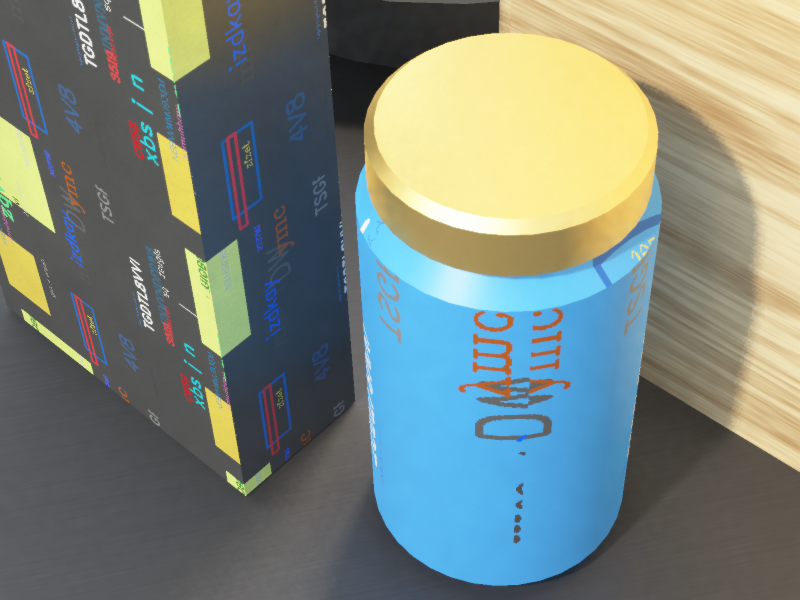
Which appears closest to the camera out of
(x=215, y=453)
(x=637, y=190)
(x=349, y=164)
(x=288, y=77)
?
(x=637, y=190)

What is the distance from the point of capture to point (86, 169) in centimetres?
34.5

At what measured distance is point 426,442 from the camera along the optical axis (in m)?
0.336

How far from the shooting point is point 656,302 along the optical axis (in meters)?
0.393

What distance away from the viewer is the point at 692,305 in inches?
15.11

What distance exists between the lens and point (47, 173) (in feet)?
1.185

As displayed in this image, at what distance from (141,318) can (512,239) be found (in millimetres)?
119

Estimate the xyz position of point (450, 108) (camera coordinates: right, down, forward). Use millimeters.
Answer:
(10, -36, 304)

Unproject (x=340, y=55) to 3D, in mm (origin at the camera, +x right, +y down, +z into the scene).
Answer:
(-19, -76, 501)

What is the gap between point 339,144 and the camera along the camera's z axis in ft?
1.562

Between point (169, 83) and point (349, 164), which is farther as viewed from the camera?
point (349, 164)

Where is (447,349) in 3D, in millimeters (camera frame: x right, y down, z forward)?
(9, 10, 309)

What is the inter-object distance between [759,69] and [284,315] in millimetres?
118

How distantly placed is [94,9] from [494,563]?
15.1 cm

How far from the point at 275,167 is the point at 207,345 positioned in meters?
0.047

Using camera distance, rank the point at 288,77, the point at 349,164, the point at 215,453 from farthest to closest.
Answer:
the point at 349,164 > the point at 215,453 > the point at 288,77

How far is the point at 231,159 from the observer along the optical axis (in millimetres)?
319

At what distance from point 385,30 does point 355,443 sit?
0.133m

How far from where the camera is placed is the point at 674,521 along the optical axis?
0.386m

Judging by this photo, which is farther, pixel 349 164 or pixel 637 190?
pixel 349 164

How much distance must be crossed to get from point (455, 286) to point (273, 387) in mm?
91

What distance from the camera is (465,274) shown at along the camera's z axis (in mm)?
297

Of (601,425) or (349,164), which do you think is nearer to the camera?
(601,425)
